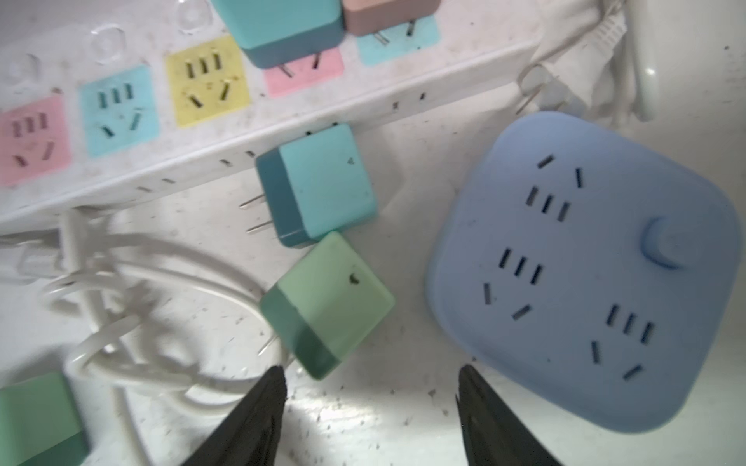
<question>If the gripper drifted off the teal plug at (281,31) and ended up over the light-blue socket block at (117,99), which way did it drift, right or left?</question>
<answer>Left</answer>
<question>If this image were projected onto a see-through screen, is the power strip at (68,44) on the right or left for viewers behind the screen?</question>
<answer>Right</answer>
<question>If I want to set a napkin beside the teal plug on the side away from the power strip, which side of the teal plug is that in the image, right or left?</question>
<answer>Right</answer>
